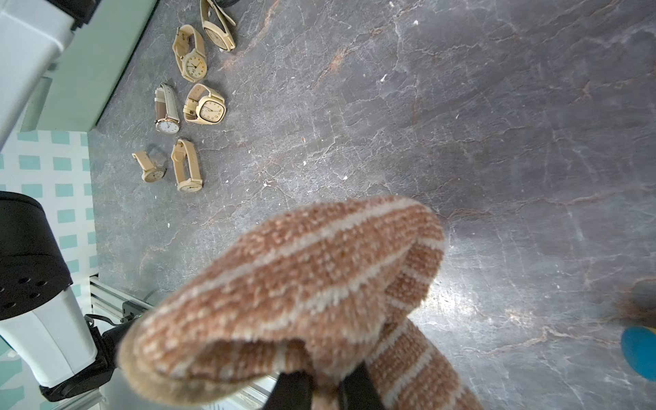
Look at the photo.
Guess how far point (207, 220) is from the lens.
357 millimetres

Give the depth of point (92, 286) relative to the camera.
604 millimetres

Between point (289, 142) and point (560, 41), which is nearer the lens?
point (560, 41)

What's the range from the camera to point (583, 94)?
156 millimetres

From the camera, how far is point (111, 195)?
522 millimetres

